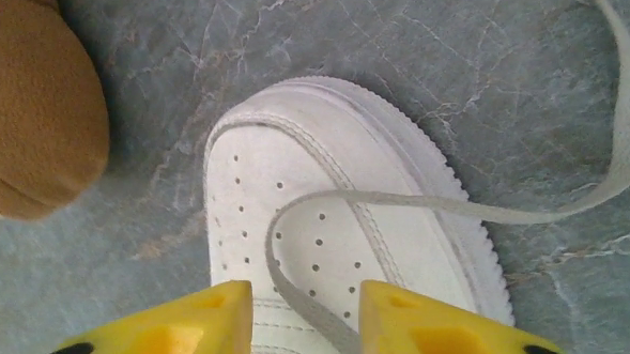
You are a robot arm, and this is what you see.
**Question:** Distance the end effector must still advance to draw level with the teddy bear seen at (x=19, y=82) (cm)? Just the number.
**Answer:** 12.2

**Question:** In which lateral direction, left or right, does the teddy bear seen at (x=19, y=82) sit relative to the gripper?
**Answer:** left

